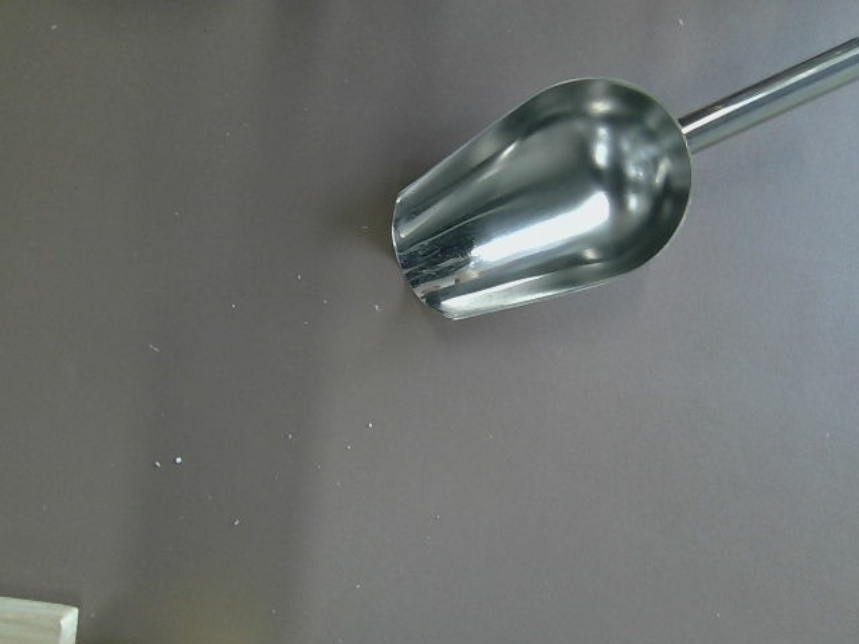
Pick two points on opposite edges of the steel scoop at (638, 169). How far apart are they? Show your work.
Physical size ≈ 8.7 cm
Edge pixels: (578, 79), (677, 227)
Apparent size = √((677 - 578)² + (227 - 79)²) = 178 px
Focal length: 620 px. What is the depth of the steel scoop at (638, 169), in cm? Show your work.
Depth = focal length × physical size / apparent size = 620 × 8.7 / 178 = 30.3 cm
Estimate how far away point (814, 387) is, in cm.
35.0
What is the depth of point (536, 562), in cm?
34.4
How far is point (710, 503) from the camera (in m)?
0.35
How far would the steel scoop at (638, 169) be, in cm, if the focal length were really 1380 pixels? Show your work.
Depth = focal length × physical size / apparent size = 1380 × 8.7 / 178 = 67.4 cm
